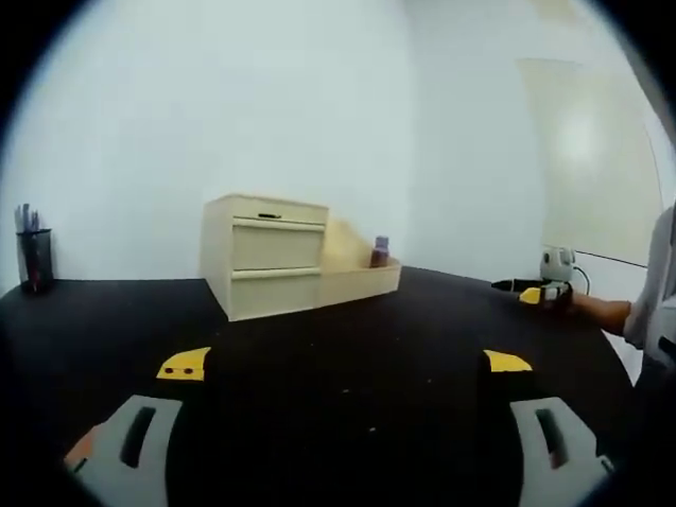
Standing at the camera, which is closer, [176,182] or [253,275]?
[253,275]

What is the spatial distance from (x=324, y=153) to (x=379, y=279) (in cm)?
34.8

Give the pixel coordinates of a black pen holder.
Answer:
[34, 258]

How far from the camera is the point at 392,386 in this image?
154mm

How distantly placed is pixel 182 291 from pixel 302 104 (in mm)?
488

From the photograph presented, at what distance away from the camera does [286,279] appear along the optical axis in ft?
0.927

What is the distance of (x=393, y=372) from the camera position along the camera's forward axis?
175 millimetres

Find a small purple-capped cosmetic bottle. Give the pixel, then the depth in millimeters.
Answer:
(378,250), 452 millimeters

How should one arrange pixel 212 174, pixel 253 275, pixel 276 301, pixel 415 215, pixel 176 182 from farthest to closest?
pixel 415 215 > pixel 212 174 > pixel 176 182 > pixel 276 301 > pixel 253 275

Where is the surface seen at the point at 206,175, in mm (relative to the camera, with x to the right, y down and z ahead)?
(-254, -150, 361)

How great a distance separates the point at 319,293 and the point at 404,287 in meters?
0.255

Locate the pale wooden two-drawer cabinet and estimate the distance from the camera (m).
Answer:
[270, 254], 0.263 m

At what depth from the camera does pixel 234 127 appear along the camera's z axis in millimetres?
373

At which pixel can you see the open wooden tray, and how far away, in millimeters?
[365, 280], 392 millimeters

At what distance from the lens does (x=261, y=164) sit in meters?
0.434

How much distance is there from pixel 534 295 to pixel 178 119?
0.808 metres

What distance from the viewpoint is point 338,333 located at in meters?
0.248

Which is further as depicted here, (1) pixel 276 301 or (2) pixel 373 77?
(2) pixel 373 77

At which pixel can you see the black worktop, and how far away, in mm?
(349, 338), 237 mm

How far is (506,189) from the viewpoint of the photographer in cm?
55.2

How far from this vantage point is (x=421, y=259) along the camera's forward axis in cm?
80.1

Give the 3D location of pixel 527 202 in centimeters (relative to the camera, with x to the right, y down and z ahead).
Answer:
(59.3, -16.2, 50.2)
